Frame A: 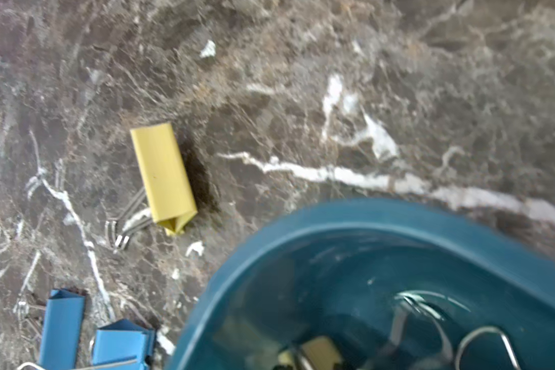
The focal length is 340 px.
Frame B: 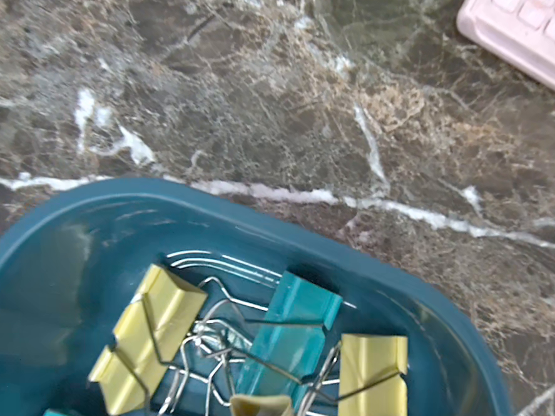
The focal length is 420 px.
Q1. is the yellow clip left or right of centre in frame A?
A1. Left.

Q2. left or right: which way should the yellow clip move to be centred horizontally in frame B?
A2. Right.

